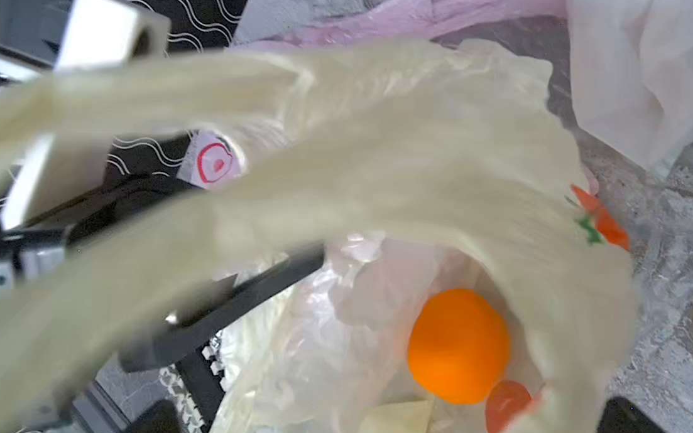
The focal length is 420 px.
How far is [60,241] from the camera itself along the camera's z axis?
14.7cm

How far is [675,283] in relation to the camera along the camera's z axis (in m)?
0.273

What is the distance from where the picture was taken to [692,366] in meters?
0.260

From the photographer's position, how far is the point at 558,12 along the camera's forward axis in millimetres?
362

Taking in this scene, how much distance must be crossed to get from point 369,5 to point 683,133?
372 millimetres

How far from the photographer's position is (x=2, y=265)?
0.145 m

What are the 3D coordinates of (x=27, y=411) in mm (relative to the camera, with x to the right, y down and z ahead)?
(-62, 36, 94)

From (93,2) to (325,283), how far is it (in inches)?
5.51

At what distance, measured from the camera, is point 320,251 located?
197 millimetres

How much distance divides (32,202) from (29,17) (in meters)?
0.059

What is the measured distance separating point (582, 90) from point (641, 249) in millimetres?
121

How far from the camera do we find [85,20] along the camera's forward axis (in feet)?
0.501

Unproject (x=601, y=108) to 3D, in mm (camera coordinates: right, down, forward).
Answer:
(176, -69, 268)

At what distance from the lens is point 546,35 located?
1.198ft

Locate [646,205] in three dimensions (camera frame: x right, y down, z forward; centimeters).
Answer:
(22.6, -0.7, 29.3)

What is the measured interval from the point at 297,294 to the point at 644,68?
0.238m

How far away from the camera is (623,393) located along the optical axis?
0.280 metres
